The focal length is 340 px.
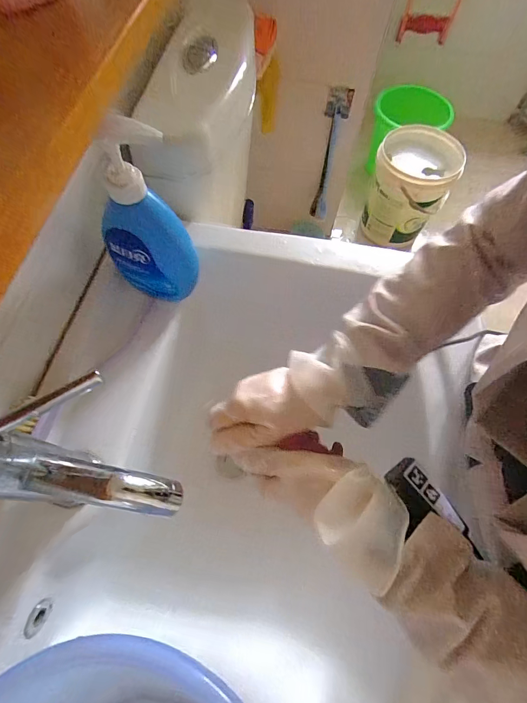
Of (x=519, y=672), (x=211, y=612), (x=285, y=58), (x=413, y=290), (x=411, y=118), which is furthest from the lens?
(x=411, y=118)

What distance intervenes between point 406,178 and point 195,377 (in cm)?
116.3

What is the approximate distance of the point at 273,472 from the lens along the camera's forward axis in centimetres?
29.7

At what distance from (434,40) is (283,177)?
1.268 meters

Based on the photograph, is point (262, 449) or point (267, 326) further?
point (267, 326)

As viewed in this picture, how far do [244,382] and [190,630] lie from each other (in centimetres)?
33.7

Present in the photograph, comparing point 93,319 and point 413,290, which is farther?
point 93,319

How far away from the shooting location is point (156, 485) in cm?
26.2

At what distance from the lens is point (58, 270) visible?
1.351 ft

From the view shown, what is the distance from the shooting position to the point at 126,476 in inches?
10.01

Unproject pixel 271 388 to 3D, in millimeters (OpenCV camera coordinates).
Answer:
(7, 35, 323)

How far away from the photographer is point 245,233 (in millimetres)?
490

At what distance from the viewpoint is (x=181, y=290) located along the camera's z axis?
0.439 metres

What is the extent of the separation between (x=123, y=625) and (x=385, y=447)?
1.458 feet

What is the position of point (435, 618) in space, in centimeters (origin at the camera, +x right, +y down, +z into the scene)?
(11.2, 17.3, 22.2)

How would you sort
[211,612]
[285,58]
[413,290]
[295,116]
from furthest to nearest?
[295,116]
[285,58]
[211,612]
[413,290]

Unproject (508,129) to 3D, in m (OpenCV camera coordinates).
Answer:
(1.446, -1.312, 2.016)

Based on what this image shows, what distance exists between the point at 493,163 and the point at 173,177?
6.566 ft

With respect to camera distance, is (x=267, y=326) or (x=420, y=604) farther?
(x=267, y=326)

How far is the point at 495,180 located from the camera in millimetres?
1837

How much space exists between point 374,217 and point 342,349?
4.618 ft

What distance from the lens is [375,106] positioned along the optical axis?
156.8 cm

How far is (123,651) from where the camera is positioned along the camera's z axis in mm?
264
